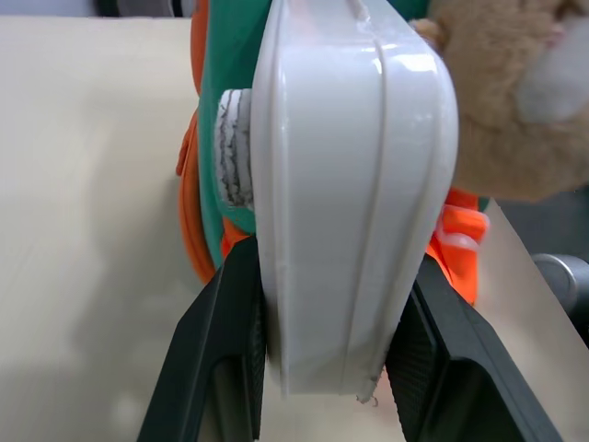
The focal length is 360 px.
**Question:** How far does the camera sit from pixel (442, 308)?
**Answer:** 62 mm.

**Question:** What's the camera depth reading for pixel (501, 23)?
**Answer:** 98 mm.

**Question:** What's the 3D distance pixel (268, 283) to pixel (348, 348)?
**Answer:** 21 mm.

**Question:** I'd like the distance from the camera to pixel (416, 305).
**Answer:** 63 mm.

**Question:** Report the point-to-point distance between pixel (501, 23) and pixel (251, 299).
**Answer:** 99 mm.

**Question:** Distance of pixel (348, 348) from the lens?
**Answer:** 69 mm.

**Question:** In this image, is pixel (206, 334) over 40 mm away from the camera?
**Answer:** Yep.

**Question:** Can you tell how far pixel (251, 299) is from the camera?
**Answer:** 64 mm.

